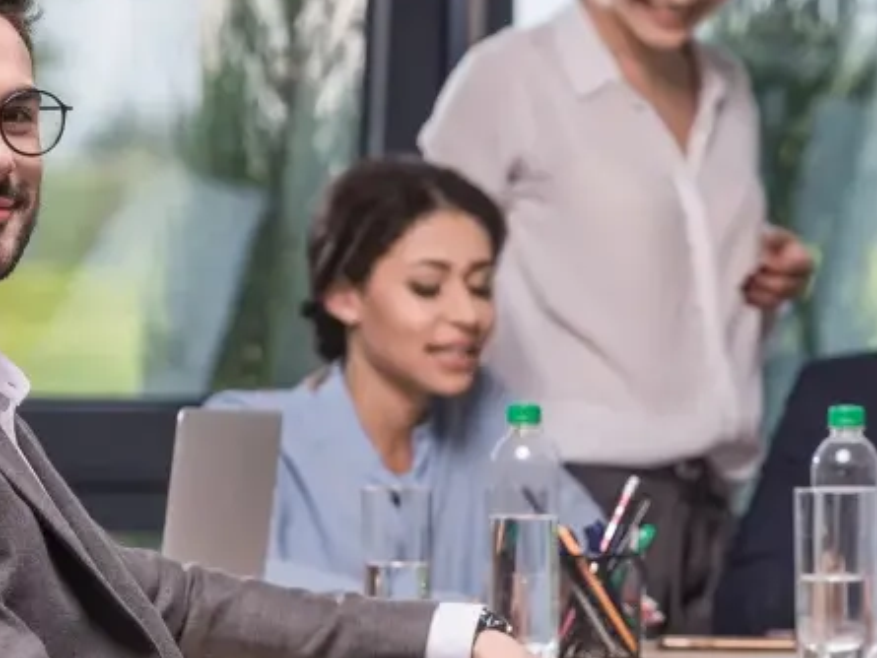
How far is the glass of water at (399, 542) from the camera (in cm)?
572.9
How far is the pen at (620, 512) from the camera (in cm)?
481.5
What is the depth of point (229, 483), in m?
5.11
